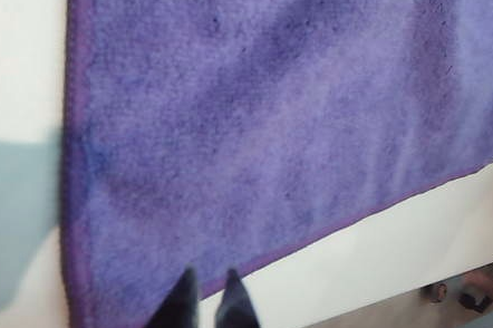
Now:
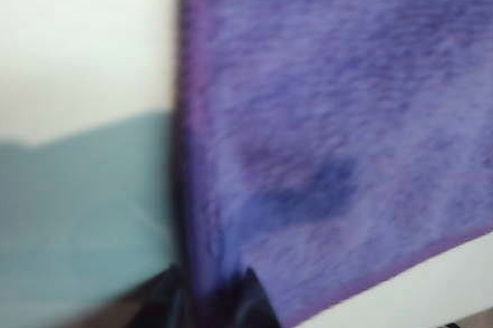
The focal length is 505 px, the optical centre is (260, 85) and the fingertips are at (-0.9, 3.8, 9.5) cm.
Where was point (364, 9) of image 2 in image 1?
[185, 91]
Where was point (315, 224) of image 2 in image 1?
[162, 234]
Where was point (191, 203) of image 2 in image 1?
[70, 212]
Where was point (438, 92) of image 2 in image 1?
[236, 141]
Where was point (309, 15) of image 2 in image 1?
[149, 94]
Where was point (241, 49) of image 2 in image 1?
[105, 114]
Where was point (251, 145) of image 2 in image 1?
[114, 179]
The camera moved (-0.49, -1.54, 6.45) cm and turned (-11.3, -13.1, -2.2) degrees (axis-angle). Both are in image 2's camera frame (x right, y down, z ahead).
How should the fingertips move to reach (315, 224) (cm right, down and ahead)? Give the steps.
Match in image 1: (162, 234)
Lens distortion: small
Without the rotation = (162, 234) rotated by (11.3, 13.1, 2.2) degrees = (277, 127)
Shift in y = 127 - 224 = -97 px
Pixels from centre = 127 - 85 = 42 px
Depth = (focal length · move down - pixels from centre · move ahead) / shift = (505 · (-1.54) - 42 · 6.45) / (-97) = (-777.7 - 270.9) / (-97) = -1048.6 / (-97) = 10.8 cm
Right of the camera = (x - centre x) · depth / focal length = (315 - 260) · 10.8 / 505 = 1.2 cm
Down from the camera = (y - centre y) · depth / focal length = (224 - 85) · 10.8 / 505 = 3.0 cm
Offset = (right, down, depth) - fingertips = (1.2, 3.0, 10.8) - (-0.9, 3.8, 9.5) = (2.1, -0.8, 1.3) cm
If I closed now, would that point be between the fingertips? no
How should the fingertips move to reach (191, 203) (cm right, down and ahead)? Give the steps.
Match in image 1: (70, 212)
Lens distortion: small
Without the rotation = (70, 212) rotated by (11.3, 13.1, 2.2) degrees = (194, 101)
Shift in y = 101 - 203 = -102 px
Pixels from centre = 101 - 85 = 16 px
Depth = (focal length · move down - pixels from centre · move ahead) / shift = (505 · (-1.54) - 16 · 6.45) / (-102) = (-777.7 - 103.2) / (-102) = -880.9 / (-102) = 8.6 cm
Right of the camera = (x - centre x) · depth / focal length = (191 - 260) · 8.6 / 505 = -1.2 cm
Down from the camera = (y - centre y) · depth / focal length = (203 - 85) · 8.6 / 505 = 2.0 cm
Offset = (right, down, depth) - fingertips = (-1.2, 2.0, 8.6) - (-0.9, 3.8, 9.5) = (-0.3, -1.8, -0.9) cm
If I closed now, would that point be between the fingertips? no
